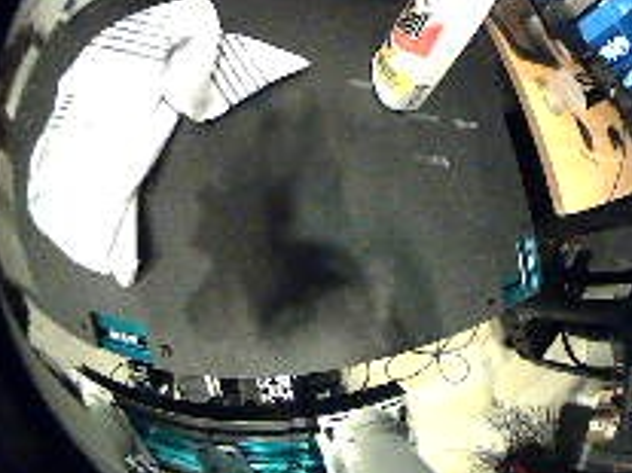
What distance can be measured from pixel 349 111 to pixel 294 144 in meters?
0.078

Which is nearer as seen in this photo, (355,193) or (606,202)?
(355,193)

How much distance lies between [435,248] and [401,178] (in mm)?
89

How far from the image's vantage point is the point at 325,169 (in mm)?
235

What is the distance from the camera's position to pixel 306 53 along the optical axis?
9.63 inches

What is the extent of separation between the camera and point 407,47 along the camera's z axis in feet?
0.526

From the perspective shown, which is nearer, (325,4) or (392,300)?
(392,300)

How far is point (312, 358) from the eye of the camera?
220mm

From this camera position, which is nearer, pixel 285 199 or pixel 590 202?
pixel 285 199

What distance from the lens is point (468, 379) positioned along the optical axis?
1.025 metres

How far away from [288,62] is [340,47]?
0.088m

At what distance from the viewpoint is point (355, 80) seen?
0.806 feet

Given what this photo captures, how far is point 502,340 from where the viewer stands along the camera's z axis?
104.8 cm

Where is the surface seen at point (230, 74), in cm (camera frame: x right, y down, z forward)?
(-10.8, -16.4, 21.6)

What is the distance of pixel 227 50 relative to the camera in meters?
0.209

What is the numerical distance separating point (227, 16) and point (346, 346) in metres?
0.444

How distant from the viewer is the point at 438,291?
231 millimetres

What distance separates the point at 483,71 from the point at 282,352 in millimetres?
520

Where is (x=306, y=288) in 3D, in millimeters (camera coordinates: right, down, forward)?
(-10, 49, 225)

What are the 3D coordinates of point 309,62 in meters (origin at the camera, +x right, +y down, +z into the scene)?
(-0.023, -0.205, 0.235)
